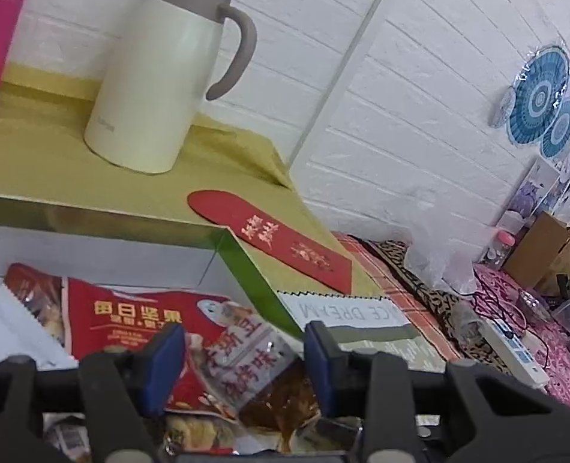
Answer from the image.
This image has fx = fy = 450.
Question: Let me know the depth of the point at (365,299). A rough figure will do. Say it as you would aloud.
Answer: five hundred twenty-seven millimetres

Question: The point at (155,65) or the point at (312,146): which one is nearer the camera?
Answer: the point at (155,65)

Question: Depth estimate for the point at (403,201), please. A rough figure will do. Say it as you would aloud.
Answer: one thousand thirty-one millimetres

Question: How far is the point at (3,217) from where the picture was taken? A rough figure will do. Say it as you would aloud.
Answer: two hundred forty-seven millimetres

